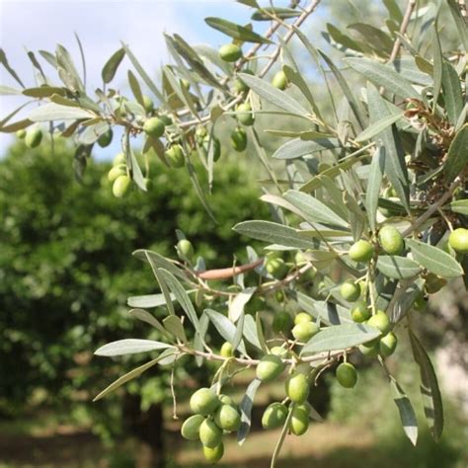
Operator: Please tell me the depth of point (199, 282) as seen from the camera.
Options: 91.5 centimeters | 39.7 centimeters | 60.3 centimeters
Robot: 91.5 centimeters
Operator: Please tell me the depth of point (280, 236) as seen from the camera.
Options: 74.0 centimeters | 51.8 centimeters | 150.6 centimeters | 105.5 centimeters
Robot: 74.0 centimeters
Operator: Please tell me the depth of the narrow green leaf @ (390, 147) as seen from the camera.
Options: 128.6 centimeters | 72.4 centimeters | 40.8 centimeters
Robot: 72.4 centimeters
